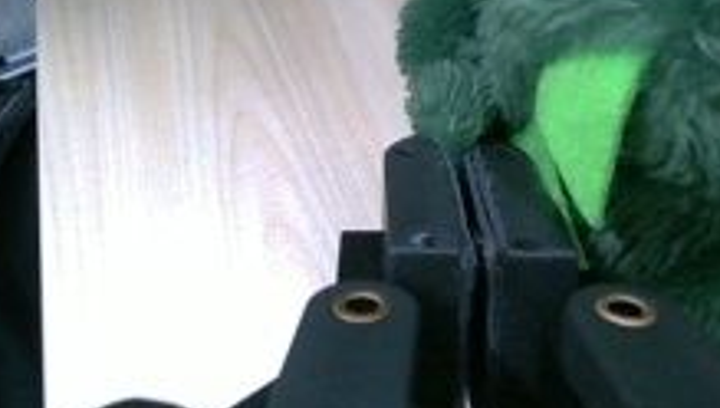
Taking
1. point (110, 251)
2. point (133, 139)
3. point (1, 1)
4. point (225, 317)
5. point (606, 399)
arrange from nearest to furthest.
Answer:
point (606, 399)
point (225, 317)
point (110, 251)
point (133, 139)
point (1, 1)

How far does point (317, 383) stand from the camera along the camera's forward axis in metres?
0.06

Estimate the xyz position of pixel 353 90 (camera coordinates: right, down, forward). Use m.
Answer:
(-0.002, -0.035, 0.217)

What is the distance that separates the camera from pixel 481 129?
0.12 meters

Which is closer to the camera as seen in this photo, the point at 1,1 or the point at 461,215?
the point at 461,215

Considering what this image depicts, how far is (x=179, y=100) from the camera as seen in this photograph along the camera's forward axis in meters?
0.23

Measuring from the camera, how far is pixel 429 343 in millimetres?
82

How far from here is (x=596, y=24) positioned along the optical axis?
0.288 feet

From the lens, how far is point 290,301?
18.6cm

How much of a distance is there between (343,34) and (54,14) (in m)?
0.13

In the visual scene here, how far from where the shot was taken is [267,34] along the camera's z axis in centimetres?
24.0

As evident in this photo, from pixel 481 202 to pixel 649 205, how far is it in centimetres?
2.1

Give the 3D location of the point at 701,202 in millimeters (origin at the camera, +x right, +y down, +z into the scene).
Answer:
(42, 0, 88)

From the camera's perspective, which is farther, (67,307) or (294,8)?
(294,8)

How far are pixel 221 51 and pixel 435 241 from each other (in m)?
0.18

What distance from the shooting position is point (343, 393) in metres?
0.06

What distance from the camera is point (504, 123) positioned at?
0.374ft

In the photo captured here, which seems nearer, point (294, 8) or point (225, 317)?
point (225, 317)

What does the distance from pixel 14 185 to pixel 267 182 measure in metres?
0.18

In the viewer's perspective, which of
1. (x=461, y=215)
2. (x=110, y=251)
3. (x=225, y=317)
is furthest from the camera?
(x=110, y=251)

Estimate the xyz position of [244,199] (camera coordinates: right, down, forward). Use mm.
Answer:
(-33, -2, 206)

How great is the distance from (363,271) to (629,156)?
0.04m
